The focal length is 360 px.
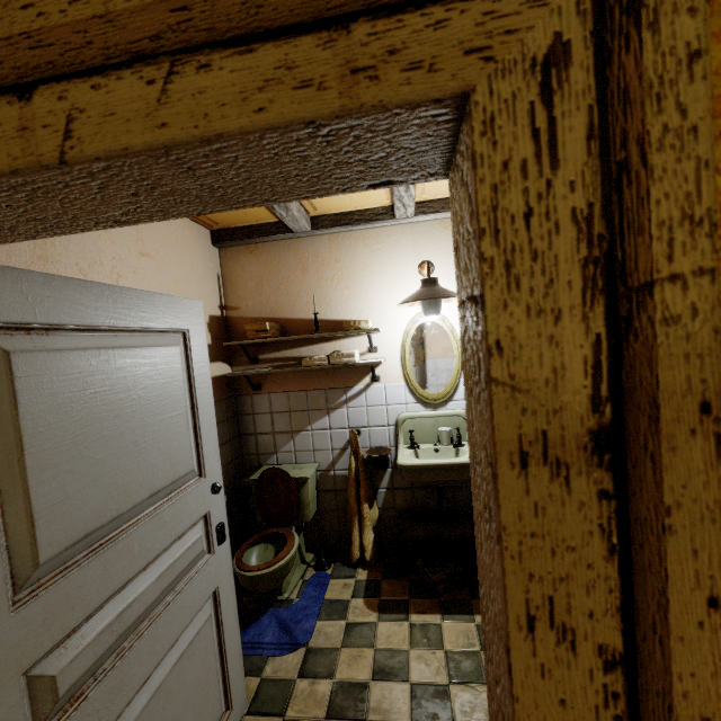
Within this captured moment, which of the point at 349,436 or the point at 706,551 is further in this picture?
the point at 349,436

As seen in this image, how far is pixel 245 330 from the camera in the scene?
10.7 feet

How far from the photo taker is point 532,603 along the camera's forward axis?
0.43m

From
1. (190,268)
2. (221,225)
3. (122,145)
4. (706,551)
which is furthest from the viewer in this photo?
(221,225)

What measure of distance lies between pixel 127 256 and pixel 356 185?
2.10 m

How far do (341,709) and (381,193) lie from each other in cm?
313

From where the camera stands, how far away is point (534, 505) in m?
0.42

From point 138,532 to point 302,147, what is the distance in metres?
1.36

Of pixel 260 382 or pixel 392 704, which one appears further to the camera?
pixel 260 382

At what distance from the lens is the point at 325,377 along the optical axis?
3.19 meters

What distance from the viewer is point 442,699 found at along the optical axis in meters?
1.84

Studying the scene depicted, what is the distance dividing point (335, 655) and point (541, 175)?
2.67m

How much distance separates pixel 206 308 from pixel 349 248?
1294 mm

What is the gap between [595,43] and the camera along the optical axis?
38cm

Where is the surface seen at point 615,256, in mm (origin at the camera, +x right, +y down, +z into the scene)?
(279, -114, 394)

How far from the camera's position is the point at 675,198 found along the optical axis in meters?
0.35

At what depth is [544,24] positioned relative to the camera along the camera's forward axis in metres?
0.39

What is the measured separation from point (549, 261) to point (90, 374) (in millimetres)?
1278

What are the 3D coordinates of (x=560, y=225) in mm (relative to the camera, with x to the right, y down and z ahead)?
(221, -149, 399)

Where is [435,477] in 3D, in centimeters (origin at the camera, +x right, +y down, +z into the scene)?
(54, 84, 261)

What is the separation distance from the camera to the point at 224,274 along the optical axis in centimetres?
324

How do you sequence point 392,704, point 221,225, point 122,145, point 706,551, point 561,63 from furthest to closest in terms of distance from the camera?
point 221,225, point 392,704, point 122,145, point 561,63, point 706,551

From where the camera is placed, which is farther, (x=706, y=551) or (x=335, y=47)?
(x=335, y=47)
